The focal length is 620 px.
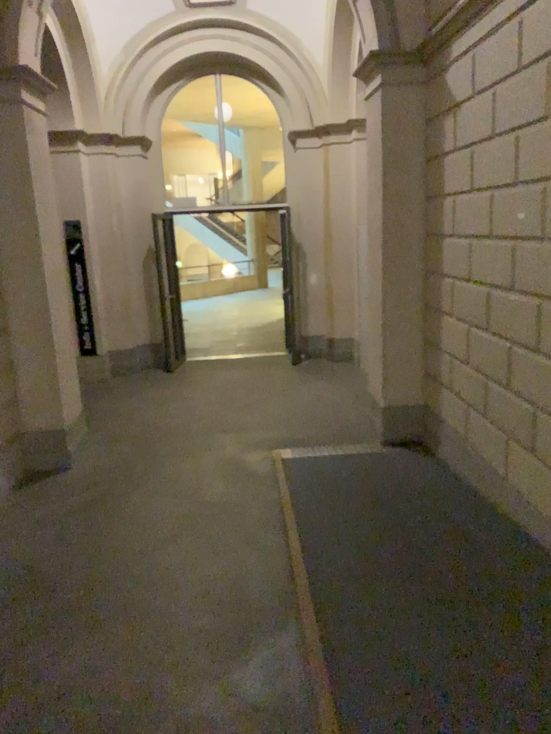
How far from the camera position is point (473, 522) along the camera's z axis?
140 inches

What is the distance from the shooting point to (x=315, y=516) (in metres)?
3.76

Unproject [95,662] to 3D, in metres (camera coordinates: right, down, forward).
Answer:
(-0.82, 1.35, 2.80)

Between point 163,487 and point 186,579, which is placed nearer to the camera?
point 186,579

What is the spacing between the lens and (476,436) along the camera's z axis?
400 cm

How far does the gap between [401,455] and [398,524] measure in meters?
1.46

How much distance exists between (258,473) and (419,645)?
8.59 feet

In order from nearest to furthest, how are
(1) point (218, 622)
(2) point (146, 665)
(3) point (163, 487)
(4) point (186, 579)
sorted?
(2) point (146, 665), (1) point (218, 622), (4) point (186, 579), (3) point (163, 487)

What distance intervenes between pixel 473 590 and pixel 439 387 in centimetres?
241

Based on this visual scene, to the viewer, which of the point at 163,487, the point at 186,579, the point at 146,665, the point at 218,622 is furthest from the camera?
the point at 163,487

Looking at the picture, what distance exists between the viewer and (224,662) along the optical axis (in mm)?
2762

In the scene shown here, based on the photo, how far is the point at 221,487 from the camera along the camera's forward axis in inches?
183

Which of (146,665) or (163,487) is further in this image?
(163,487)

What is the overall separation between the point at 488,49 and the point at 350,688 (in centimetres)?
335

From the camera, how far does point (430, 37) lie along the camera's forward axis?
4.35 metres

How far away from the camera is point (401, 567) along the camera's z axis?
9.97 ft

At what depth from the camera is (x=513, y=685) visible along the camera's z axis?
2143 mm

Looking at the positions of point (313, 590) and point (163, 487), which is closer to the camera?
point (313, 590)

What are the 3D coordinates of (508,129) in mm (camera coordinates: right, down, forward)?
(1220, -1245, 3262)

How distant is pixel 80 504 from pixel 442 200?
3393 mm

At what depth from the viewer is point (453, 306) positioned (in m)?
4.35

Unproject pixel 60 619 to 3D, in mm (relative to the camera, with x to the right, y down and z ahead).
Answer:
(-1089, 1282, 3113)

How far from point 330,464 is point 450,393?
1.07 metres
